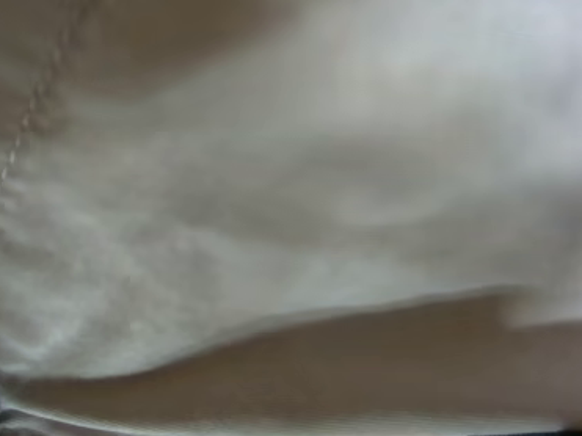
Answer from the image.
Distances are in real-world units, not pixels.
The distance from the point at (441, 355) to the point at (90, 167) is 6 cm.
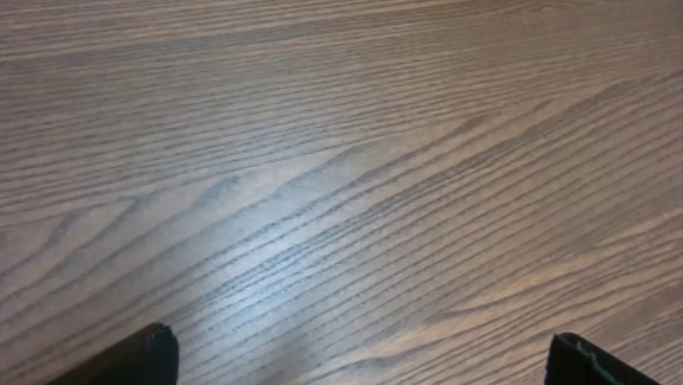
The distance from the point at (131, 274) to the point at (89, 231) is 3 cm.
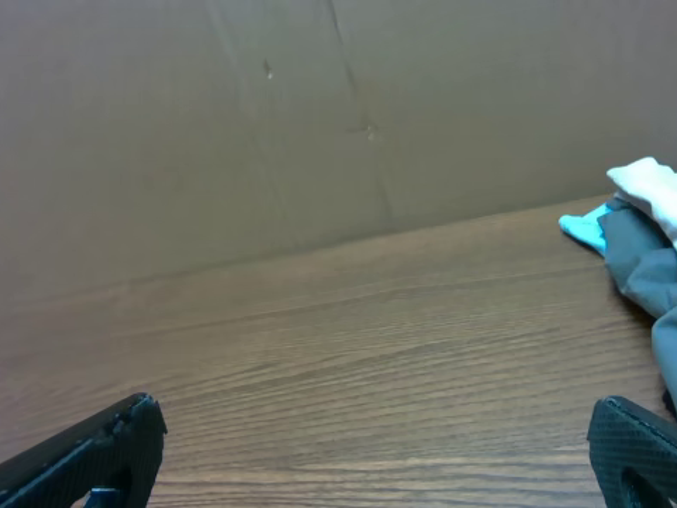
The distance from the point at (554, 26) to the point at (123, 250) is 69 cm.
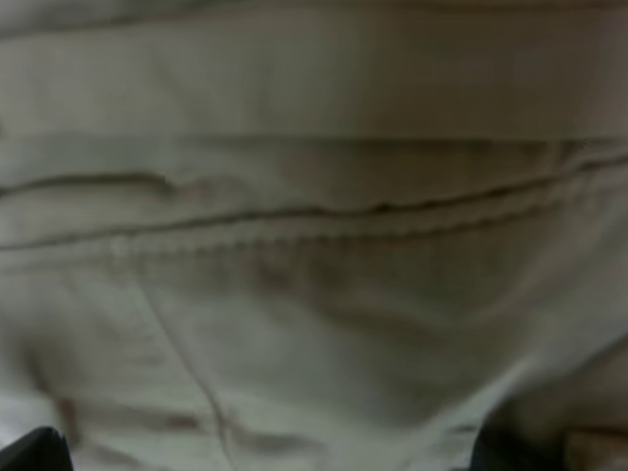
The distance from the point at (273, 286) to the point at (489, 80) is 4 cm.
